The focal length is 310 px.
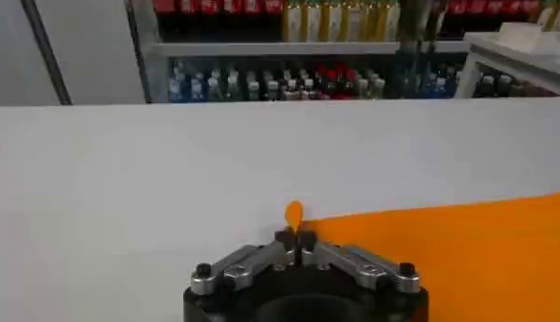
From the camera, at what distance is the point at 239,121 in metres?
0.378

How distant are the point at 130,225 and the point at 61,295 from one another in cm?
6.1

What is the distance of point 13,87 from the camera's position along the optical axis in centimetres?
164.1

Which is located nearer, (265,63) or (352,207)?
(352,207)

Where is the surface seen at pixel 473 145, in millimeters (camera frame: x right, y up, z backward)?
(221, 18, -351)

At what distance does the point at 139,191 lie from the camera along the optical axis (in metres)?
0.266

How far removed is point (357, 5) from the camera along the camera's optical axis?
1090 millimetres

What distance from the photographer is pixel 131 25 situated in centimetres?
93.7

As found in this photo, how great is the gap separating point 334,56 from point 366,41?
0.142 m

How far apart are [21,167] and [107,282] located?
180 millimetres

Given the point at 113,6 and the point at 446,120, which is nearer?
the point at 446,120

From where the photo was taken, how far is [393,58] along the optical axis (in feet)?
4.015

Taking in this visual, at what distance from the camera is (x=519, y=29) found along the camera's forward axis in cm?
89.3

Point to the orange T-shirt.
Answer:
(443, 256)

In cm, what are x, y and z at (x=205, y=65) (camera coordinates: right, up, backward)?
(-28.9, 36.8, -118.1)

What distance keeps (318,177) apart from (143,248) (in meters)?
0.160

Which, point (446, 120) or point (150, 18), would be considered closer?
point (446, 120)

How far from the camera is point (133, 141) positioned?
0.332 meters
